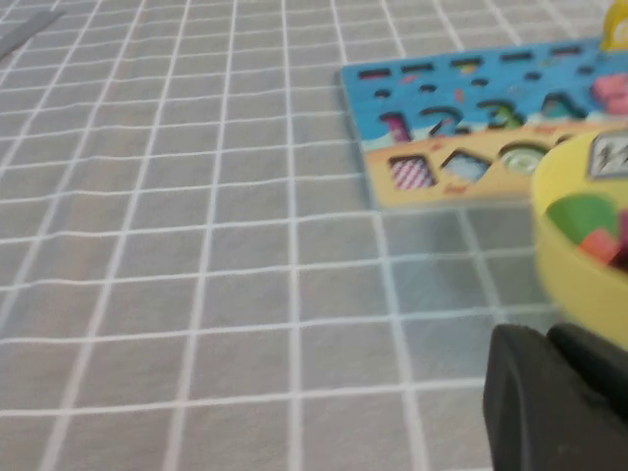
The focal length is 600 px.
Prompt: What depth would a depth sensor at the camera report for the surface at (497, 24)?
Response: ~56.1 cm

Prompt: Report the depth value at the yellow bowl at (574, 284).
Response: ~24.9 cm

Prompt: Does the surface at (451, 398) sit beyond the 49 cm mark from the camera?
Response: no

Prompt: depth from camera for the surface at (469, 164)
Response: ~37.9 cm

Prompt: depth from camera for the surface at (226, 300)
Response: ~31.2 cm

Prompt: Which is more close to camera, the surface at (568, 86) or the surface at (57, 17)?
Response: the surface at (568, 86)

